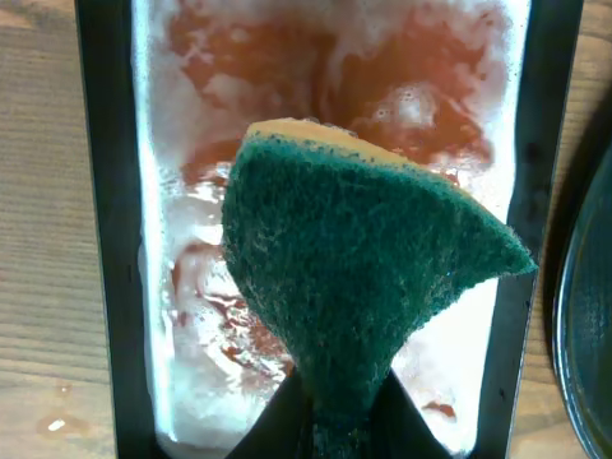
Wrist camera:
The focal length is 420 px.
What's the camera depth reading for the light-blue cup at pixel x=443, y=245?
Light-blue cup not visible
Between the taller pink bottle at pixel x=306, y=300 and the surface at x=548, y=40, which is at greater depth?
No taller pink bottle in this image
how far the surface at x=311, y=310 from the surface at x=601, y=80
Approx. 20.9 cm
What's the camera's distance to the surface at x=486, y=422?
Approx. 21.4 cm
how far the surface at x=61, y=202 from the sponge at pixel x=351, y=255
Approx. 19.1 cm
